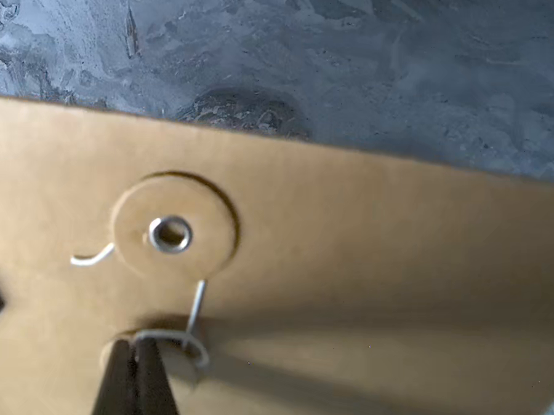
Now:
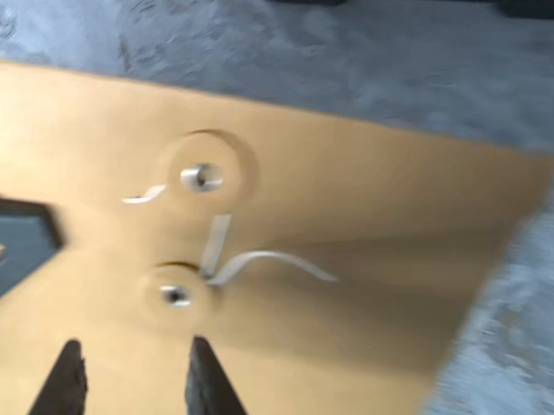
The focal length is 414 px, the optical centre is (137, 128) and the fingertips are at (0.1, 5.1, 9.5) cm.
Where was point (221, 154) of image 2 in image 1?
[195, 203]
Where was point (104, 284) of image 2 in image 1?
[59, 350]
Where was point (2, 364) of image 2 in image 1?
out of view
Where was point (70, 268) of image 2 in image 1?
[15, 332]
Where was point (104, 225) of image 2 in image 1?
[49, 285]
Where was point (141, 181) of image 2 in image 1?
[90, 235]
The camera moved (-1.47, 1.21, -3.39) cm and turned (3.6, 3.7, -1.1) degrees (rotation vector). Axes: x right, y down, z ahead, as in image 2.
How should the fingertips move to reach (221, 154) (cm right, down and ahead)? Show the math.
Same point in image 1: (195, 203)
Lens distortion: small
Corrected for the turn = (195, 203) rotated by (-3.6, -3.7, 1.1) degrees = (167, 230)
Disparity in y = 230 − 154 = 76 px
Pixels from centre = 230 − 128 = 102 px
Depth = (focal length × move down − pixels from centre × move ahead) ÷ disparity = (414 × 1.21 − 102 × (-3.39)) ÷ 76 = (500.94 − (-345.78)) ÷ 76 = 846.72 ÷ 76 = 11.1 cm
Right of the camera = (x − centre x) × depth ÷ focal length = (221 − 137) × 11.1 ÷ 414 = 2.3 cm
Down from the camera = (y − centre y) × depth ÷ focal length = (154 − 128) × 11.1 ÷ 414 = 0.7 cm
From the fingertips = (right, down, depth) − fingertips = (2.3, 0.7, 11.1) − (0.1, 5.1, 9.5) = (2.2, -4.4, 1.6) cm
Between the fingers? no
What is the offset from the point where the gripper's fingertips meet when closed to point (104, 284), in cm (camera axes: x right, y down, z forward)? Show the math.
Same point in image 1: (59, 350)
Lens distortion: small
Corrected for the turn = (59, 350) rotated by (-3.6, -3.7, 1.1) degrees = (23, 387)
Disparity in y = 387 − 284 = 103 px
Pixels from centre = 387 − 128 = 259 px
Depth = (focal length × move down − pixels from centre × move ahead) ÷ disparity = (414 × 1.21 − 259 × (-3.39)) ÷ 103 = (500.94 − (-878.01)) ÷ 103 = 1378.95 ÷ 103 = 13.4 cm
Right of the camera ≈ -1.1 cm
Down from the camera ≈ 4.7 cm
From the fingertips = (right, down, depth) − fingertips = (-1.1, 4.7, 13.4) − (0.1, 5.1, 9.5) = (-1.2, -0.4, 3.9) cm
Between the fingers? no
